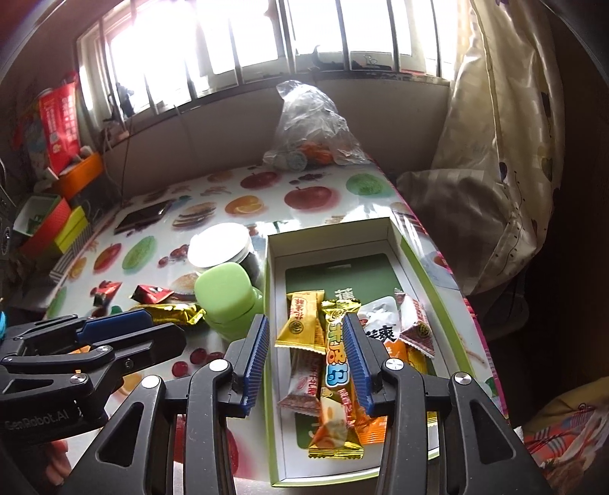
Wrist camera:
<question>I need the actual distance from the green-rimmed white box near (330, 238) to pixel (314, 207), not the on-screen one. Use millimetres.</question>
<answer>111mm</answer>
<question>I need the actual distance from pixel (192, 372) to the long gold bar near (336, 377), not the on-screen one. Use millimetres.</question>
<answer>139mm</answer>
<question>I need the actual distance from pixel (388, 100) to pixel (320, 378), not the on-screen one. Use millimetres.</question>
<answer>647mm</answer>
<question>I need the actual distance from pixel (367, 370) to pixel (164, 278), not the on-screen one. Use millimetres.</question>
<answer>314mm</answer>
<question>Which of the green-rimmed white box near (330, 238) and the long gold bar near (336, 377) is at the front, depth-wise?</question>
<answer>the long gold bar</answer>
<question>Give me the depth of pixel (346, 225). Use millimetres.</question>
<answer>265mm</answer>
